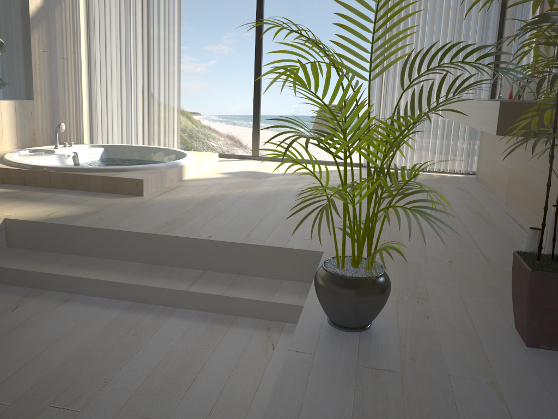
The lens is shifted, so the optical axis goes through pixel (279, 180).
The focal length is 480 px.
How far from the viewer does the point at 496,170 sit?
4054 millimetres

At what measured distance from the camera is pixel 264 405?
1628mm

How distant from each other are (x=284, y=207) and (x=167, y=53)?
293 cm

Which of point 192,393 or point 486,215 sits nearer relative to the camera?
point 192,393

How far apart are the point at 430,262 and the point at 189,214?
1481 millimetres

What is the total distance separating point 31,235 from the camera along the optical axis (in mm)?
2738

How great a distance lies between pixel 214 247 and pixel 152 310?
44cm

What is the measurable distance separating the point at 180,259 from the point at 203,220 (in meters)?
0.38

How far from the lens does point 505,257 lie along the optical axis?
2437 mm

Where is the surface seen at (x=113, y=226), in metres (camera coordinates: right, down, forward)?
(-0.92, 0.26, 2.69)

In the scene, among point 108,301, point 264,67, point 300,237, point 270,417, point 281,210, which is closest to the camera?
point 270,417

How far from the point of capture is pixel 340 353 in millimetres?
1468

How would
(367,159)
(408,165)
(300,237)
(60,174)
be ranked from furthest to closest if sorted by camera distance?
(408,165)
(60,174)
(300,237)
(367,159)

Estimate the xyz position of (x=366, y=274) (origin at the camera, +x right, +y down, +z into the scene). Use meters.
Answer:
(0.28, 0.30, 1.56)

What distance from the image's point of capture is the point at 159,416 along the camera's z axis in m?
1.55

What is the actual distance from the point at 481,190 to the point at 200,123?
11.9m

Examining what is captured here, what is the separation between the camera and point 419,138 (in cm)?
502

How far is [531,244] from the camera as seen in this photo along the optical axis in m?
2.48

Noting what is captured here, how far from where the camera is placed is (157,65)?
215 inches

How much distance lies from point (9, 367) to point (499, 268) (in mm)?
2118

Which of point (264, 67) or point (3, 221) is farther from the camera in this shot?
point (264, 67)

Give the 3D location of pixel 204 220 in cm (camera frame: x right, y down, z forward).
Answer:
(-45, 24, 289)

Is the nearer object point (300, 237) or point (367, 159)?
point (367, 159)
